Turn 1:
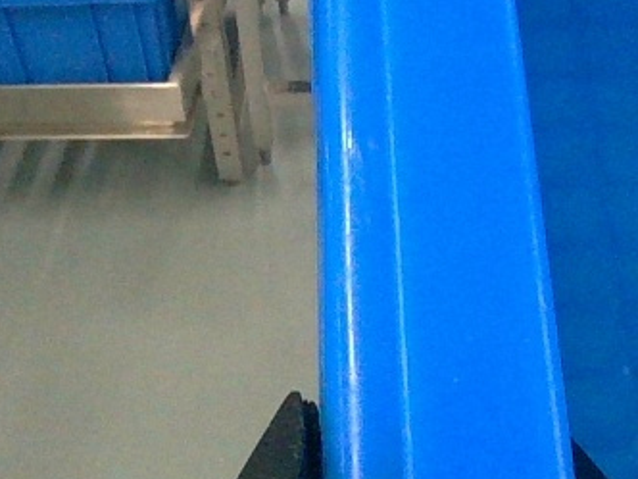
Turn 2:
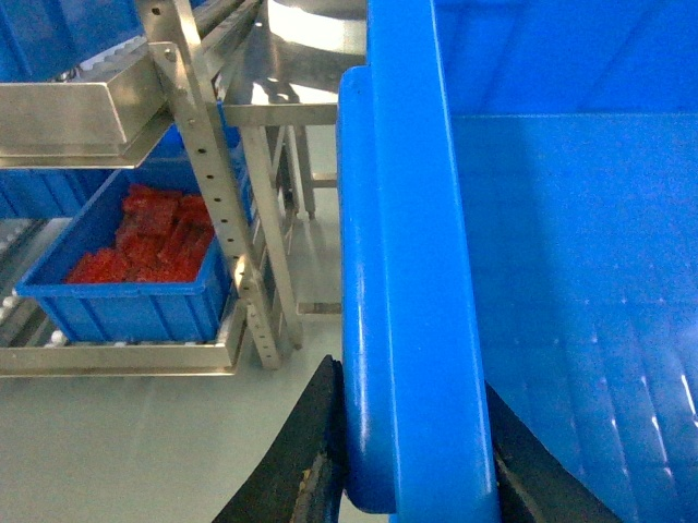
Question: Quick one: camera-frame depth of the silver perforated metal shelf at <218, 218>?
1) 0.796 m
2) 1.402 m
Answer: 1) 0.796 m

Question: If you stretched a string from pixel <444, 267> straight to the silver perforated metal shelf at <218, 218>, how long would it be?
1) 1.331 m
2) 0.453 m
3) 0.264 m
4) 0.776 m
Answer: 4) 0.776 m

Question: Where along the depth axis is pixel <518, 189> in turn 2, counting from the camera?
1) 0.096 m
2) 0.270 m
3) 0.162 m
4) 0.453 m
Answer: 2) 0.270 m

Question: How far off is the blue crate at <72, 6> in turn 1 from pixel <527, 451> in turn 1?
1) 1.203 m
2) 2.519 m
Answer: 1) 1.203 m

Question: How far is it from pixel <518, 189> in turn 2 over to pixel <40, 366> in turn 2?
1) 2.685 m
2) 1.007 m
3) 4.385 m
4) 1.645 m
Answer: 2) 1.007 m

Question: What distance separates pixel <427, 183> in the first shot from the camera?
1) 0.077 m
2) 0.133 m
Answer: 1) 0.077 m

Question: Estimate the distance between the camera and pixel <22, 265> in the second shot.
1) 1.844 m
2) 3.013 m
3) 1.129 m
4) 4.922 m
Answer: 3) 1.129 m

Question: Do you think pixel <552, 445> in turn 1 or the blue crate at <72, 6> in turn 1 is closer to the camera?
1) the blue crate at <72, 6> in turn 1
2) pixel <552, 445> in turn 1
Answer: 2) pixel <552, 445> in turn 1

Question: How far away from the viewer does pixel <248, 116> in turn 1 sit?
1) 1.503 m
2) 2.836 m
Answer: 1) 1.503 m

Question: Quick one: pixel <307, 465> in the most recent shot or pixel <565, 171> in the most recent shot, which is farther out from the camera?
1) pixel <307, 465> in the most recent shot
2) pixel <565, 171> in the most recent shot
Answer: 2) pixel <565, 171> in the most recent shot

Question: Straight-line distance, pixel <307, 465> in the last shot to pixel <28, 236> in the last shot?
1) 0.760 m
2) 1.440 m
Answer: 2) 1.440 m

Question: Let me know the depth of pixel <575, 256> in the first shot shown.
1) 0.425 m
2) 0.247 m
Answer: 2) 0.247 m

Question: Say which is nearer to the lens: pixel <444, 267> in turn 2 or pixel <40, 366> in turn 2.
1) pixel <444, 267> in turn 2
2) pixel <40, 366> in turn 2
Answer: 1) pixel <444, 267> in turn 2

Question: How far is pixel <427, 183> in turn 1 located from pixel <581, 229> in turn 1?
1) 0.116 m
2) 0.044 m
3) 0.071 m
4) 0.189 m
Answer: 4) 0.189 m

